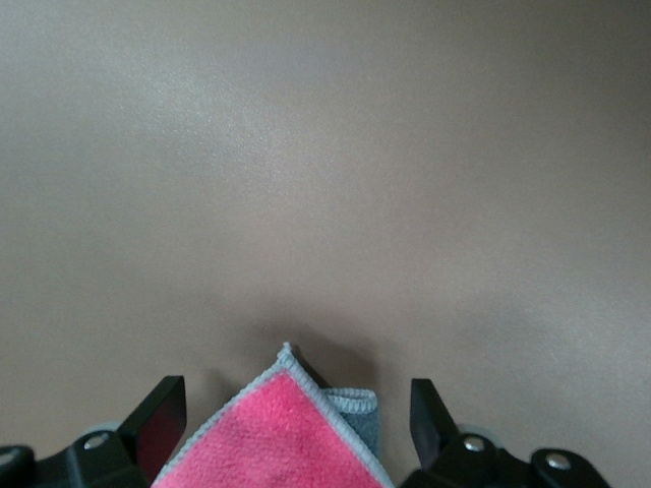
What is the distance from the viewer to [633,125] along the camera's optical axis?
16.1cm

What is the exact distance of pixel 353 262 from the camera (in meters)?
0.167

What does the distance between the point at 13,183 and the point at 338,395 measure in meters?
0.171

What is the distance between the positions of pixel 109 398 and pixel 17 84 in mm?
145

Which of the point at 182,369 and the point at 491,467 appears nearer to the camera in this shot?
the point at 491,467

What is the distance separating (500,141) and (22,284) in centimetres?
21.8

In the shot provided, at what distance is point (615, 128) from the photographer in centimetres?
16.1

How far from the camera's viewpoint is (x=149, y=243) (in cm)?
17.2

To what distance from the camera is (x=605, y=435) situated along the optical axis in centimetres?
16.3

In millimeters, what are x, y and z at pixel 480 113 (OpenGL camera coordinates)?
(64, 55, -164)

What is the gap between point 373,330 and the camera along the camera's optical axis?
0.167 m

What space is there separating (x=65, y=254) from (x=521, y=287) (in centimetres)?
19.8

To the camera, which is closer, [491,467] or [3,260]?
[491,467]

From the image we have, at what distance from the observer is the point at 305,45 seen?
0.549 feet

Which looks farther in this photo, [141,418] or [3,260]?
[3,260]

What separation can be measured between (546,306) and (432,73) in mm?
109

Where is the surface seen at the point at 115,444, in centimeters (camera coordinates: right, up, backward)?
(-5.8, -5.4, -10.5)

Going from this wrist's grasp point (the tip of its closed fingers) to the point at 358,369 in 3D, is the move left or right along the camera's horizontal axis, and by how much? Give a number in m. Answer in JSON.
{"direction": "right", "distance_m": 0.024}

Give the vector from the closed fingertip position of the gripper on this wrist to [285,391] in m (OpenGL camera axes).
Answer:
(-0.006, 0.002, 0.008)

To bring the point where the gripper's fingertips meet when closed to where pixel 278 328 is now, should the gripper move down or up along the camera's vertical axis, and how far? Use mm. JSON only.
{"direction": "up", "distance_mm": 24}

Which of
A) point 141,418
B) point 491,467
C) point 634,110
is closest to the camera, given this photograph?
point 491,467

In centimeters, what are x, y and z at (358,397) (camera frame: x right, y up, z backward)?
(1.3, -6.3, -16.4)

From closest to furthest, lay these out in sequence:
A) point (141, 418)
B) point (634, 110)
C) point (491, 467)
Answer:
1. point (491, 467)
2. point (141, 418)
3. point (634, 110)

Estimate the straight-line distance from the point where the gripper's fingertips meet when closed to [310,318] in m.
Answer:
0.029

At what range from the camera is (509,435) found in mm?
165

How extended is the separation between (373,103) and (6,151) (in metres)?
0.164

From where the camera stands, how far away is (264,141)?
169 millimetres
